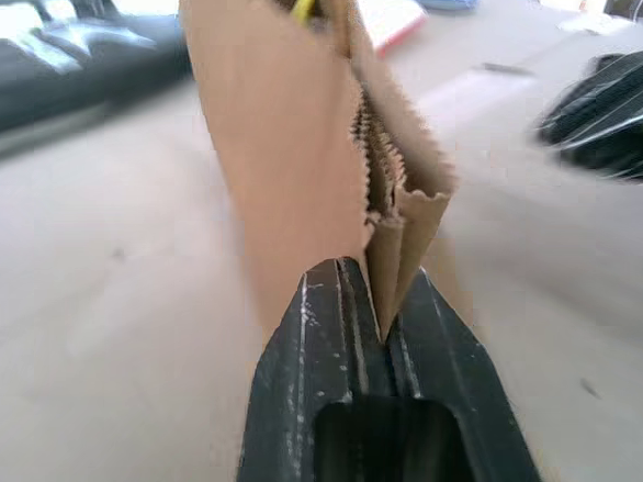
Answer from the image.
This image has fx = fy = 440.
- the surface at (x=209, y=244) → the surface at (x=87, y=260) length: 7.2cm.
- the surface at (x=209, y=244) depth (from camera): 26.0cm.
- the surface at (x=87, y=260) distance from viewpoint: 25.2cm.
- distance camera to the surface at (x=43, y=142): 36.0cm.
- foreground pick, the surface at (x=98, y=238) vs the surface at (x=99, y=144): The surface at (x=98, y=238).
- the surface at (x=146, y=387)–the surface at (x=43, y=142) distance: 27.7cm.
